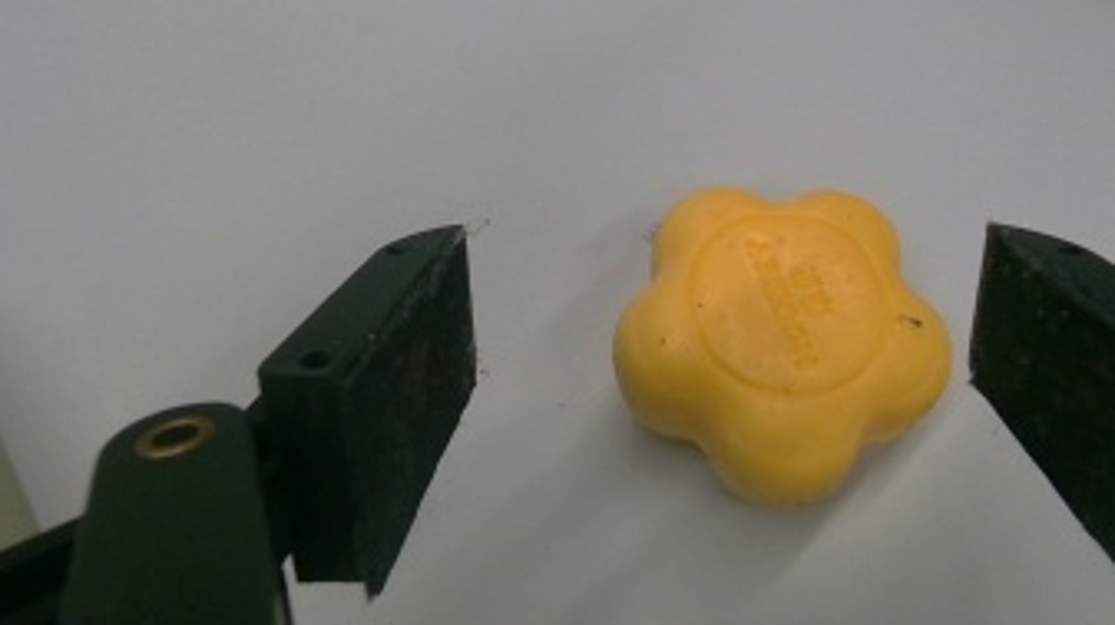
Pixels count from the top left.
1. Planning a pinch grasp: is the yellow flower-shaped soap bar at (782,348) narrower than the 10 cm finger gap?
Yes
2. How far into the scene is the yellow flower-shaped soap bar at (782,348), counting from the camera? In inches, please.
It's roughly 5.2 in from the lens.
